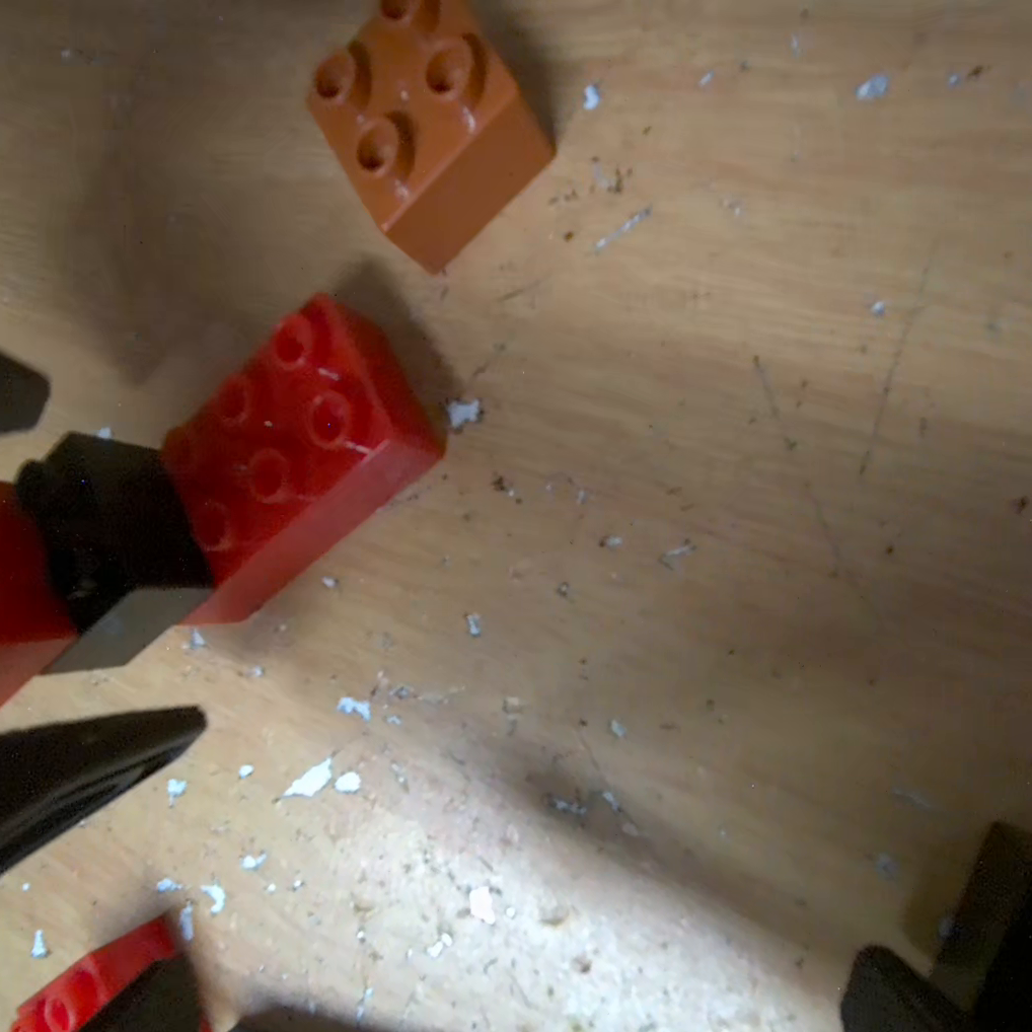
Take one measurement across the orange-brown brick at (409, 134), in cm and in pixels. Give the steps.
Real span ≈ 3.2 cm
Edge pixels: (347, 176), (509, 69)
Span in the image = √((509 - 347)² + (176 - 69)²) = 194 px
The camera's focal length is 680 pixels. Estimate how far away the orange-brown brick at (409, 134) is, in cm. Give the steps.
Depth = focal length · real span / span in the image = 680 · 3.2 / 194 = 11.2 cm
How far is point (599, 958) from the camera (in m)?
0.126
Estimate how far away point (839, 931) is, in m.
0.111
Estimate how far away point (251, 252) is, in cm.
15.5
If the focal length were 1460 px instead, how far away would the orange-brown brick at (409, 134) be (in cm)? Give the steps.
Depth = focal length · real span / span in the image = 1460 · 3.2 / 194 = 24.1 cm
